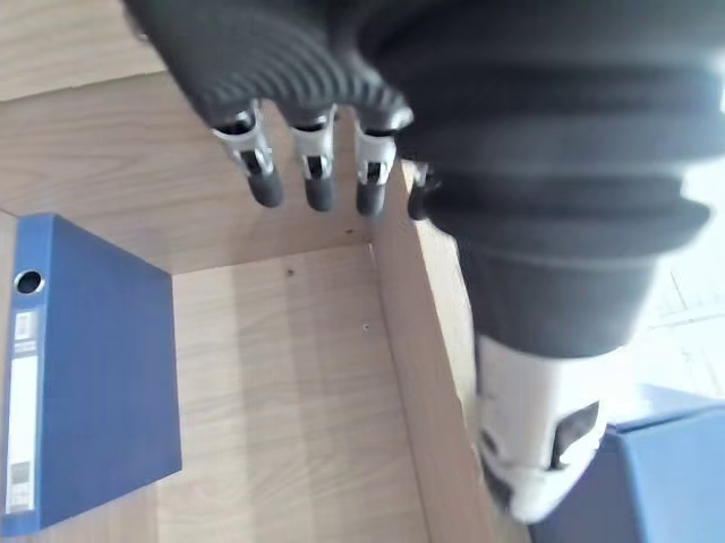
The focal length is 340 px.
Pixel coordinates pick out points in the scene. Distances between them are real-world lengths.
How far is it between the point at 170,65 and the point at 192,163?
24.0cm

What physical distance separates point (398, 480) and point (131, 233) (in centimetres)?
44.2

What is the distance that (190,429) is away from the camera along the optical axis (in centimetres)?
46.8

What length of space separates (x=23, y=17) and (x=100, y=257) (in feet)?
0.884

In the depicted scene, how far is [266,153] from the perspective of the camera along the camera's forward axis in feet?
0.439

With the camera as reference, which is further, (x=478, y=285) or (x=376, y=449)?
(x=376, y=449)

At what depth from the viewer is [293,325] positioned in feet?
1.640

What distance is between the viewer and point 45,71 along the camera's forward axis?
0.189 meters

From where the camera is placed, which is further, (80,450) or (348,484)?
(348,484)

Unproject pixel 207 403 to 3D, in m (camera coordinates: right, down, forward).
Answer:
(-0.228, 0.170, 0.476)

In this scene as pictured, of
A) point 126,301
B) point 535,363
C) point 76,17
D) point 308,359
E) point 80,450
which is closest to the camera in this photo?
point 535,363

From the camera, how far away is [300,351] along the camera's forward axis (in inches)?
19.32

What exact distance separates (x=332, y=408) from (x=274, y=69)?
0.463 meters

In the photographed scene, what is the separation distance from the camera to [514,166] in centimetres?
4.9

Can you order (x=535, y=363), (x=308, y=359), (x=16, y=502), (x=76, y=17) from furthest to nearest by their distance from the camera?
(x=308, y=359), (x=16, y=502), (x=76, y=17), (x=535, y=363)

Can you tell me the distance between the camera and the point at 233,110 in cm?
8.0

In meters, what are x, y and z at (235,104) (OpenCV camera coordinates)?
(-0.031, -0.039, 0.077)

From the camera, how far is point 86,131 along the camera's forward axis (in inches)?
9.27

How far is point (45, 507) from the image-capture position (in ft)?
0.882

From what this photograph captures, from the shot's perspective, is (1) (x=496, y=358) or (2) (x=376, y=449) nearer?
(1) (x=496, y=358)

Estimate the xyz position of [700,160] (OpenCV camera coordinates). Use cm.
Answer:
(4.3, -1.6, 4.4)

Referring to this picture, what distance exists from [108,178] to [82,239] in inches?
4.45
